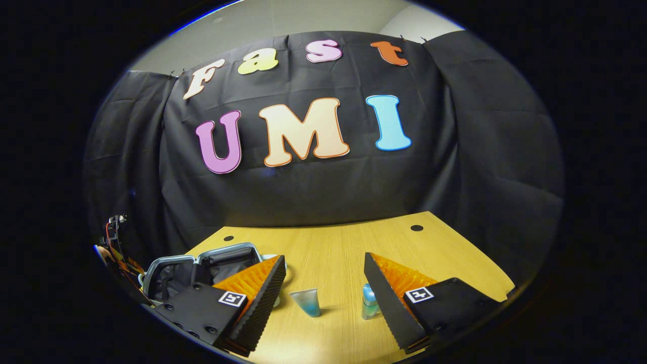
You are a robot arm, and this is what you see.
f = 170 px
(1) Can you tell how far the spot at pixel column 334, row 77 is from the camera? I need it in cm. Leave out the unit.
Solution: 65.3
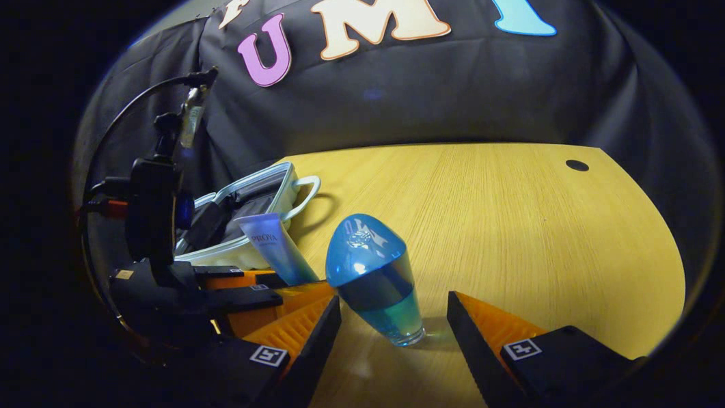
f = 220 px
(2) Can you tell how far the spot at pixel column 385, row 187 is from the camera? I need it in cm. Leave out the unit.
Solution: 43.7
